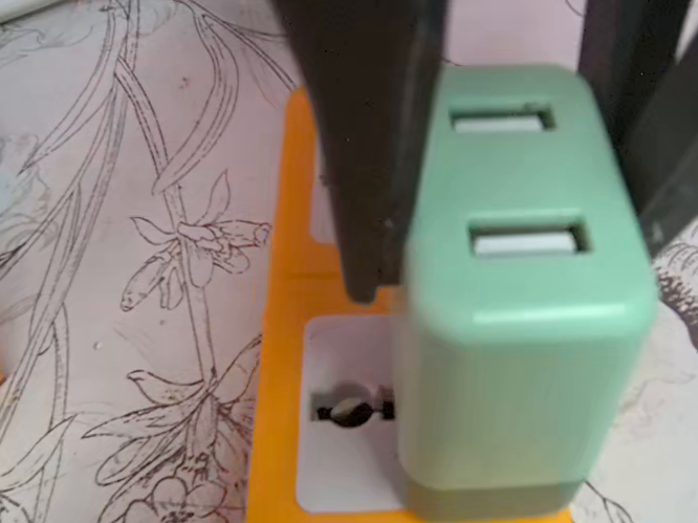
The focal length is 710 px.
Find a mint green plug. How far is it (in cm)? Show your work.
Position in the image: (530, 292)
Opposite edges: (402, 294), (655, 291)
Size in pixels = sqrt((655 - 402)^2 + (294 - 291)^2) = 253 px
Actual size: about 2.6 cm
Distance from the camera = focal length * actual size / size in pixels = 710 * 2.6 / 253 = 7.3 cm
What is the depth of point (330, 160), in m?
0.067
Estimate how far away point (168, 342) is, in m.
0.163
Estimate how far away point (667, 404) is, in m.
0.145
